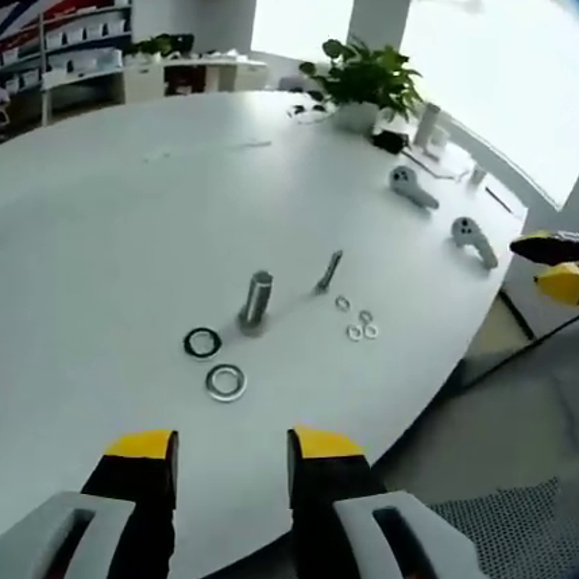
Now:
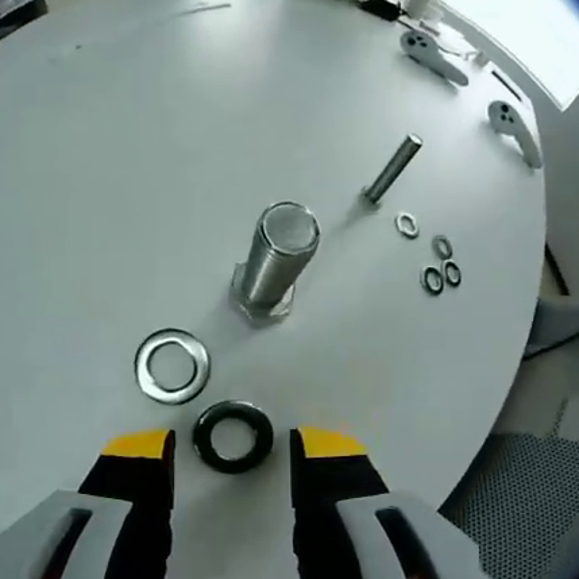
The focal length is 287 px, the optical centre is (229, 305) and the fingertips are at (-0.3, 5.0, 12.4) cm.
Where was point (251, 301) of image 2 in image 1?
[248, 321]
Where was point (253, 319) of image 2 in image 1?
[245, 330]
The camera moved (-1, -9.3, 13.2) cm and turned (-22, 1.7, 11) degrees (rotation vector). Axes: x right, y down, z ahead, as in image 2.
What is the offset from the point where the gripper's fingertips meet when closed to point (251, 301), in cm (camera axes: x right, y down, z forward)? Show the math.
Match in image 1: (248, 321)
Lens distortion: small
Without the rotation = (248, 321) rotated by (22, -1.7, -11) degrees = (232, 205)
Shift in y = 205 − 301 = -96 px
Pixels from centre = 205 − 305 = -100 px
Depth = (focal length × move down − pixels from centre × move ahead) ÷ shift = (287 × (-9.3) − (-100) × 13.2) ÷ (-96) = (-2669.1 − (-1320)) ÷ (-96) = -1349.1 ÷ (-96) = 14.1 cm
Right of the camera = (x − centre x) × depth ÷ focal length = (251 − 229) × 14.1 ÷ 287 = 1.1 cm
Down from the camera = (y − centre y) × depth ÷ focal length = (301 − 305) × 14.1 ÷ 287 = -0.2 cm
Offset = (right, down, depth) − fingertips = (1.1, -0.2, 14.1) − (-0.3, 5.0, 12.4) = (1.4, -5.2, 1.7) cm
Between the fingers? no
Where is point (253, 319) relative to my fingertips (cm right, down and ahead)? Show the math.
Match in image 1: (245, 330)
Lens distortion: small
Without the rotation = (245, 330) rotated by (22, -1.7, -11) degrees = (231, 215)
Shift in y = 215 − 319 = -104 px
Pixels from centre = 215 − 305 = -90 px
Depth = (focal length × move down − pixels from centre × move ahead) ÷ shift = (287 × (-9.3) − (-90) × 13.2) ÷ (-104) = (-2669.1 − (-1188)) ÷ (-104) = -1481.1 ÷ (-104) = 14.2 cm
Right of the camera = (x − centre x) × depth ÷ focal length = (253 − 229) × 14.2 ÷ 287 = 1.2 cm
Down from the camera = (y − centre y) × depth ÷ focal length = (319 − 305) × 14.2 ÷ 287 = 0.7 cm
Offset = (right, down, depth) − fingertips = (1.2, 0.7, 14.2) − (-0.3, 5.0, 12.4) = (1.5, -4.3, 1.8) cm
Between the fingers? no
